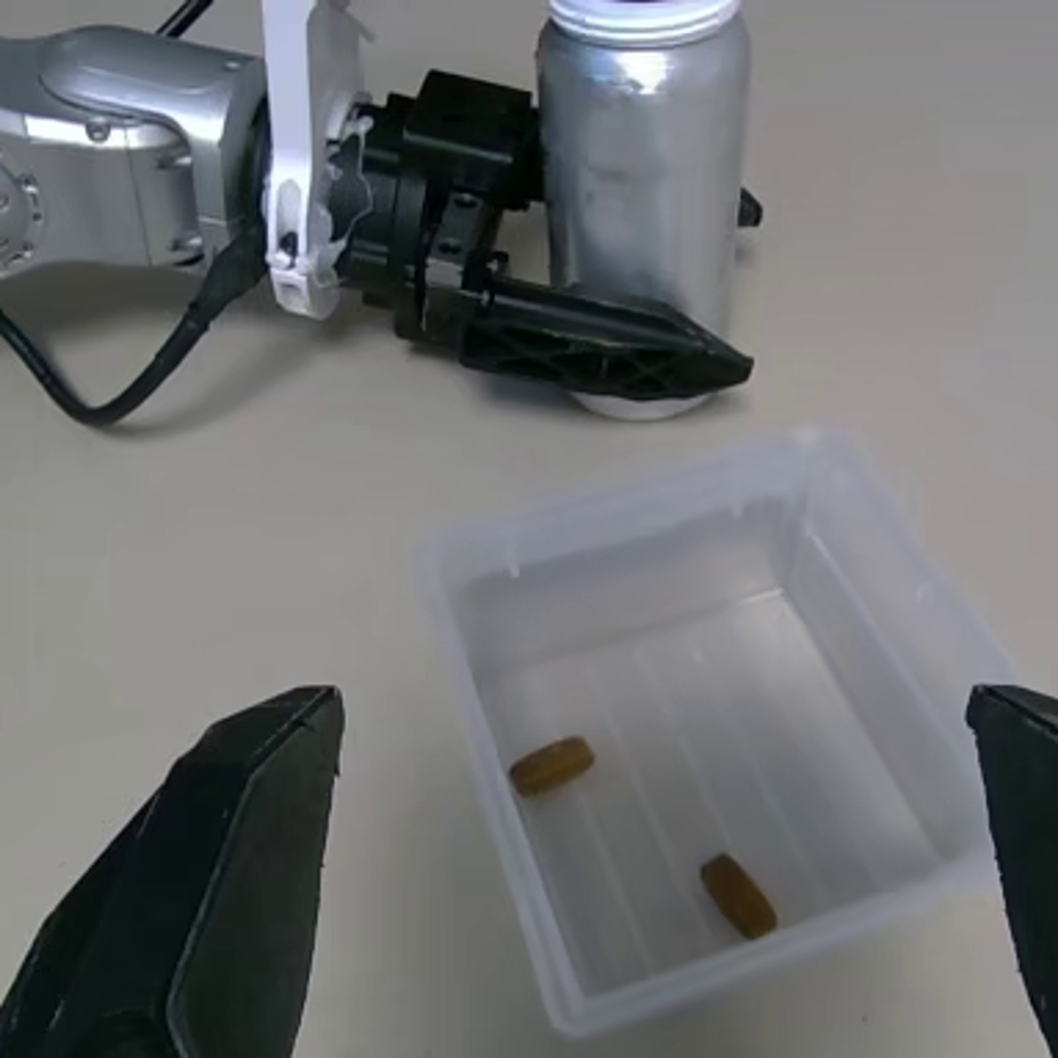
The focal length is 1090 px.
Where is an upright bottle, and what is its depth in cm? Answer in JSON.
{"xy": [642, 153], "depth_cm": 26.0}
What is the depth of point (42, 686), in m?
0.26
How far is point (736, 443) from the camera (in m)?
0.31
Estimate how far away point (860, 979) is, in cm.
21.0
